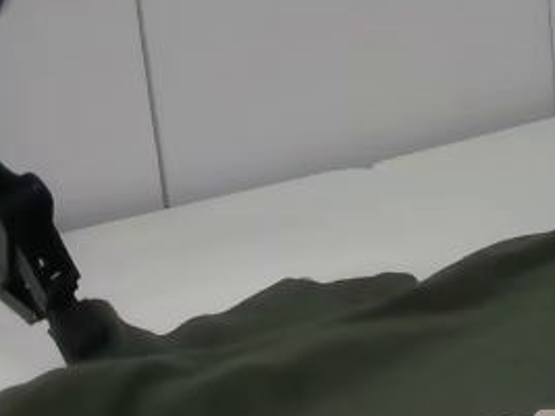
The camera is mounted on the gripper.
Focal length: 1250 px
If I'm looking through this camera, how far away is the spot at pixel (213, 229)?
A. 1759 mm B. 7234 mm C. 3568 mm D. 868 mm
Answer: D. 868 mm
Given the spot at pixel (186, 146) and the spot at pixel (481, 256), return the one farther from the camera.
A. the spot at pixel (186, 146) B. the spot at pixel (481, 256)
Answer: A. the spot at pixel (186, 146)
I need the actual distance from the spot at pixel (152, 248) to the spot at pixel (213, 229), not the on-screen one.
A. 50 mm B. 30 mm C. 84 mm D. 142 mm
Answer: A. 50 mm
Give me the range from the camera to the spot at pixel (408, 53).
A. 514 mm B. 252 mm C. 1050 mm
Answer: C. 1050 mm
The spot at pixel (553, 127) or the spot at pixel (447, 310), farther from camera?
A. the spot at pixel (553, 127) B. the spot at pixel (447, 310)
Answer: A. the spot at pixel (553, 127)
